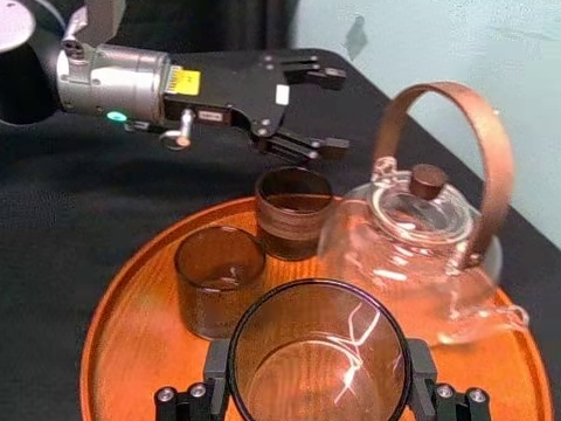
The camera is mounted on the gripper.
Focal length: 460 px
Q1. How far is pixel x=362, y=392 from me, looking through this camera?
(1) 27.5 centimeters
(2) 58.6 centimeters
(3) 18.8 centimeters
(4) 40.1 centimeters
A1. 3

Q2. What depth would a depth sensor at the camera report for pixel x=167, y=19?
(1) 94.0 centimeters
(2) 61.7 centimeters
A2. 1

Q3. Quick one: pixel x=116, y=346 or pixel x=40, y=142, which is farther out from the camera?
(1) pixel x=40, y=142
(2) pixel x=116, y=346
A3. 1

